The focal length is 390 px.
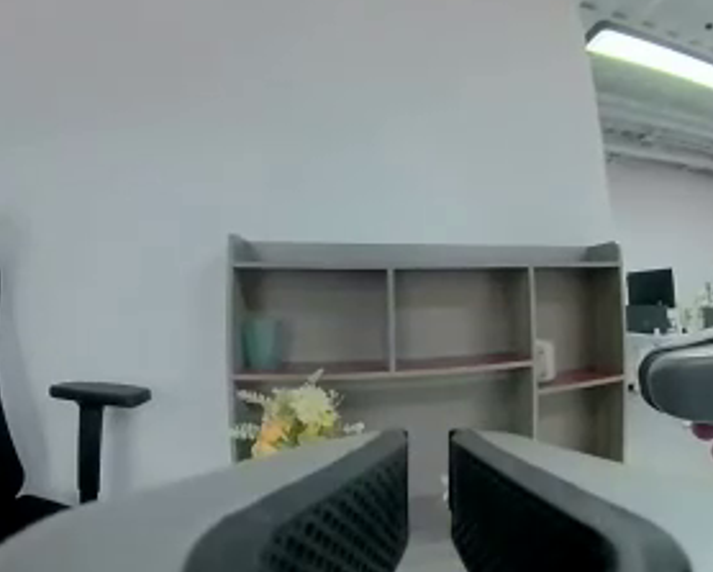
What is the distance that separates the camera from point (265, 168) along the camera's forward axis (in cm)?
88.0

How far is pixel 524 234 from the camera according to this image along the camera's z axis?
35.99 inches

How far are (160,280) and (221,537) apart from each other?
90.4 centimetres

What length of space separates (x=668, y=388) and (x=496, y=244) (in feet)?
2.751

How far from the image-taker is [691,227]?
3.875m

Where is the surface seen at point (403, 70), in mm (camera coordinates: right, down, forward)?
(109, -559, 906)

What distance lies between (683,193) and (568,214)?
4.839 m

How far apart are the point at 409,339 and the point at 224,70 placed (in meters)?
0.801

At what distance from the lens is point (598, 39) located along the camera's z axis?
1.466 meters

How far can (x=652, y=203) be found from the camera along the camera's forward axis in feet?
12.602

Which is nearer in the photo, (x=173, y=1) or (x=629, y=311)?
(x=173, y=1)

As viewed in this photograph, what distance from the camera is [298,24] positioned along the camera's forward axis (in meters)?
0.892

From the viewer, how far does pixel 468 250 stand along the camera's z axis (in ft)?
2.957

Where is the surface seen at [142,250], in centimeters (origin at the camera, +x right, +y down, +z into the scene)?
(-49.5, -7.4, 86.0)

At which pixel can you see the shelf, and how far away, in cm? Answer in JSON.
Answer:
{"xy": [421, 321], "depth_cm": 89.0}

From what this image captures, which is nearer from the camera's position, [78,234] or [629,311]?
[78,234]

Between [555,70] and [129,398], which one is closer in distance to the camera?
[129,398]

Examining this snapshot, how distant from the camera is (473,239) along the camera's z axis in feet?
2.968
